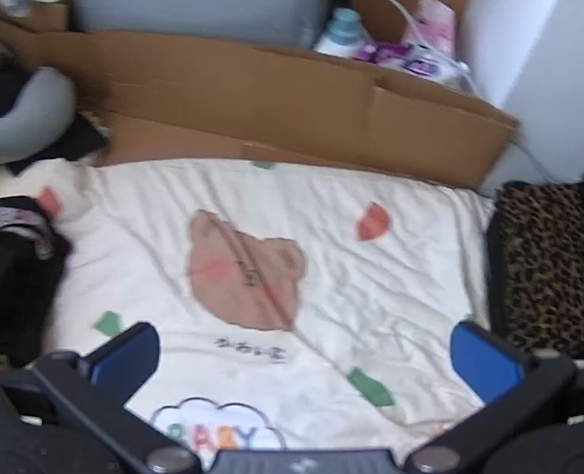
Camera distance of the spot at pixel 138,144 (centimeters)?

The camera is 73.2 centimeters from the spot at pixel 138,144.

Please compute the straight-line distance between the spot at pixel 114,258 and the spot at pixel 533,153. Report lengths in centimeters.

Estimated: 68.5 centimeters.

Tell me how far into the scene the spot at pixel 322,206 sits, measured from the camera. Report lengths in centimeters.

The camera is 73.2 centimeters from the spot at pixel 322,206.

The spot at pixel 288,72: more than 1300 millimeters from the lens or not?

no

